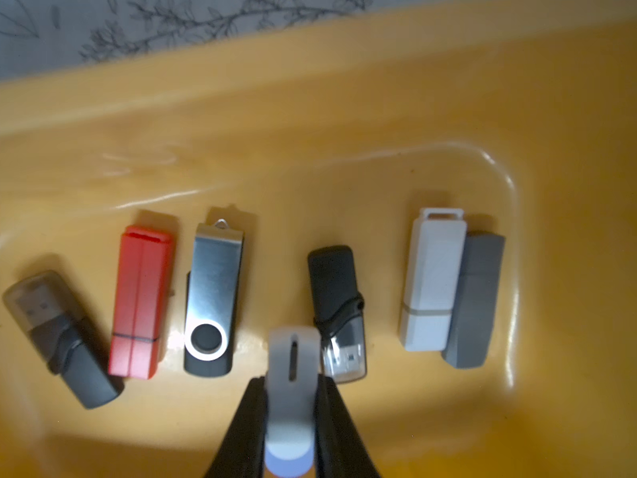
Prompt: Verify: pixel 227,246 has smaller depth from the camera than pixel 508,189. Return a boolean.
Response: true

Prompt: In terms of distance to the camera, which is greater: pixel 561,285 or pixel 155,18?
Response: Pixel 561,285 is more distant.

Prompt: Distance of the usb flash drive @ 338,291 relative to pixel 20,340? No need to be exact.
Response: It's about 5 in.

